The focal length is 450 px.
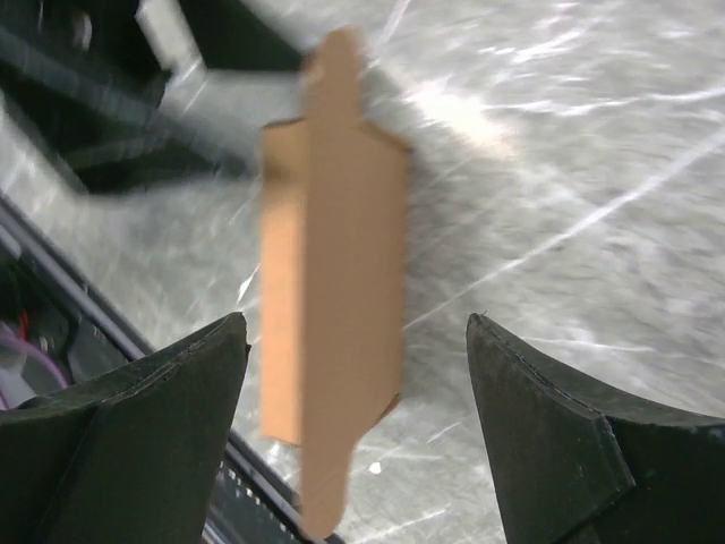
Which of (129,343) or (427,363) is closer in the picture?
(427,363)

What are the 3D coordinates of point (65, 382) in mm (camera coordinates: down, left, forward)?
(118, 319, 460)

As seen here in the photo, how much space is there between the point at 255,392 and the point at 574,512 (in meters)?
0.342

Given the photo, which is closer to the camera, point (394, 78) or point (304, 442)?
point (304, 442)

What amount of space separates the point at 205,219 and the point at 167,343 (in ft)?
0.415

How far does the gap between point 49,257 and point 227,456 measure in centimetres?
29.0

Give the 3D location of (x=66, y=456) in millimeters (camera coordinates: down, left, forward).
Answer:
(26, 43, 62)

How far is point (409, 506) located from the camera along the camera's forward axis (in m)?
0.332

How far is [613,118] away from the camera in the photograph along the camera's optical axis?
259 mm

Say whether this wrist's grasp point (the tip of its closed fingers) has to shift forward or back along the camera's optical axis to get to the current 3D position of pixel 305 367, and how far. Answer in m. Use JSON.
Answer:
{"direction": "forward", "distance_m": 0.049}

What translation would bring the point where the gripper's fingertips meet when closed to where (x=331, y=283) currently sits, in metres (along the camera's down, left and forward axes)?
(-0.011, 0.014, 0.067)

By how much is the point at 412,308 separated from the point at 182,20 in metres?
0.227

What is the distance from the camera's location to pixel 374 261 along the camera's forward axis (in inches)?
10.40

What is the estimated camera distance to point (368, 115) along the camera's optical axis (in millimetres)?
318

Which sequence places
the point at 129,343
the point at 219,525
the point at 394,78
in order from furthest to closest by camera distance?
the point at 129,343, the point at 219,525, the point at 394,78

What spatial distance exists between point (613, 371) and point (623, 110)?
15.5 cm

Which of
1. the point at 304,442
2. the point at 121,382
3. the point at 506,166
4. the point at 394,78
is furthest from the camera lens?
the point at 394,78

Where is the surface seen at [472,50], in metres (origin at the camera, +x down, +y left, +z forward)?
(-0.141, -0.066, 0.286)

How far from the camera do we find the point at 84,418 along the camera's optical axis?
0.066m

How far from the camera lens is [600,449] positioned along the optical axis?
61mm

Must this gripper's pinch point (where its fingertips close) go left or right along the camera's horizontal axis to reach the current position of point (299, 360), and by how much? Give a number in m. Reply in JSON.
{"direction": "left", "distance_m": 0.026}

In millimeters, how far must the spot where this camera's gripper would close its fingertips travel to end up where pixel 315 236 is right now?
63

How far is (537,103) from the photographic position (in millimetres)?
274

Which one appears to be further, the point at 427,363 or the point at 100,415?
the point at 427,363

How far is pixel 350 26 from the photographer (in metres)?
0.317

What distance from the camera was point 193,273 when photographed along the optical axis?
0.394m

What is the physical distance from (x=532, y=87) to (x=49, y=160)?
0.857 feet
